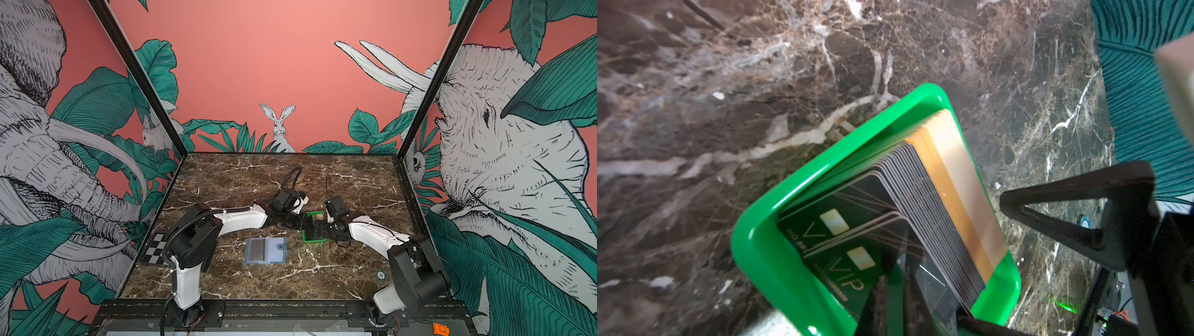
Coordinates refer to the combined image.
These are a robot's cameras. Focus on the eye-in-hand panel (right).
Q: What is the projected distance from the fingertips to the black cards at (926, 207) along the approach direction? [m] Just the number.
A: 0.015
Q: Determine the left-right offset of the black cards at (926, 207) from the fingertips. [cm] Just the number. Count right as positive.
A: +1.5
